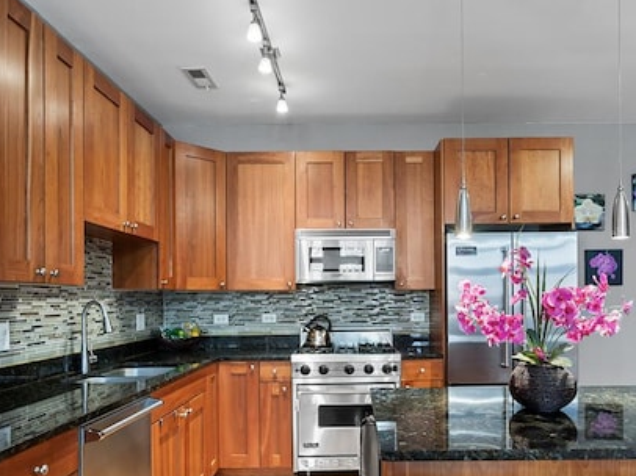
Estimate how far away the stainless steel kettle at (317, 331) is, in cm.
407.0
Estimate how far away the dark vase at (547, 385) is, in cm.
183.1
